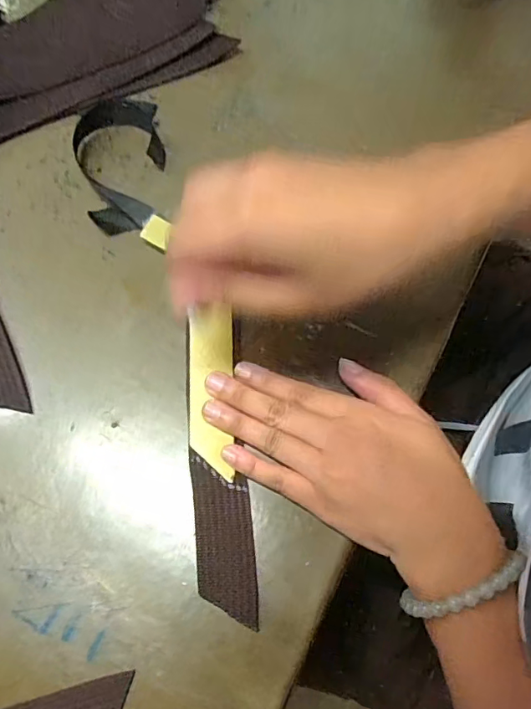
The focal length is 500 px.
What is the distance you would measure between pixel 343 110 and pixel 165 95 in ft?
0.437

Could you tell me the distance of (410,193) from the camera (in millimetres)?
218

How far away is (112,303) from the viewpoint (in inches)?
12.74

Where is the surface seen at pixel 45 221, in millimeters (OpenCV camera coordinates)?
(-149, -81, 350)

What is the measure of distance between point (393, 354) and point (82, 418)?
7.63 inches

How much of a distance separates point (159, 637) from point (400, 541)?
5.47 inches

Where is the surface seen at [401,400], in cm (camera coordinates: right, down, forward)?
(7.6, 3.2, 28.5)

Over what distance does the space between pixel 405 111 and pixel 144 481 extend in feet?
1.139

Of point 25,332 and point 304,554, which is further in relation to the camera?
point 25,332

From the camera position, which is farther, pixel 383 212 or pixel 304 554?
pixel 304 554

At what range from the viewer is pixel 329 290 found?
221 mm

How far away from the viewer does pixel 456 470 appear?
0.252 meters

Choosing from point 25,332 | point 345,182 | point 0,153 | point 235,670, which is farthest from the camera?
point 0,153

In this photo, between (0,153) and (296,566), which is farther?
(0,153)

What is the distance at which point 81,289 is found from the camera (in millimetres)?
329

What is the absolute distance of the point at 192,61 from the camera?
0.399 metres

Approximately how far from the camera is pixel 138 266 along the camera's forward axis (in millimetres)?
336

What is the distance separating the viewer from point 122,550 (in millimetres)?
262

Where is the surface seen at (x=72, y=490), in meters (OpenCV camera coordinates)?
(-0.115, 0.084, 0.277)

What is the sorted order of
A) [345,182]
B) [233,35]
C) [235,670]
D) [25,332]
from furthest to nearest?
[233,35]
[25,332]
[235,670]
[345,182]

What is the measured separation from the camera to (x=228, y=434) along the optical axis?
286 millimetres

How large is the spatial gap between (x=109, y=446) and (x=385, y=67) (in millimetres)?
350

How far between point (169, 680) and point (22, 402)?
0.184 meters
